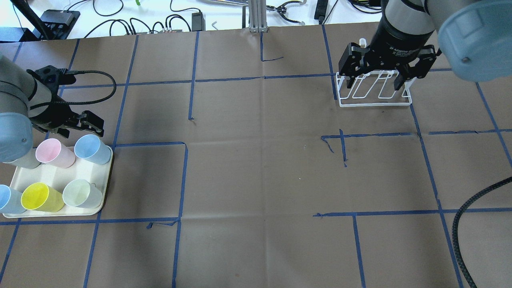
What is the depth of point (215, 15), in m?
1.231
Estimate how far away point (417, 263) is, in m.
0.718
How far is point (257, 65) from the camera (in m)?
1.004
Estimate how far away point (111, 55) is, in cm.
106.8
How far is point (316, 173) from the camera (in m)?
0.830
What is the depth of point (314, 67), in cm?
98.8
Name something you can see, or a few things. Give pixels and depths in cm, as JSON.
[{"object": "yellow plastic cup", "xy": [37, 195], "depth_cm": 80.1}, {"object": "aluminium frame post", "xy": [257, 22], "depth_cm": 102.9}, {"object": "white wire cup rack", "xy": [374, 89], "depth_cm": 93.5}, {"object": "pink plastic cup", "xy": [50, 151], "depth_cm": 85.9}, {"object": "black braided cable", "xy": [485, 191], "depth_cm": 33.9}]
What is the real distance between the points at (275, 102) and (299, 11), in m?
0.538
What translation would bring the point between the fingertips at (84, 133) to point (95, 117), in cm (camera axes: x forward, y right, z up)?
-6.9, 6.8, 3.6
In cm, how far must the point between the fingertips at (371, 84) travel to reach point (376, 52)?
12.3
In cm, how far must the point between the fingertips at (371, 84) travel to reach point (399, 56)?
13.5
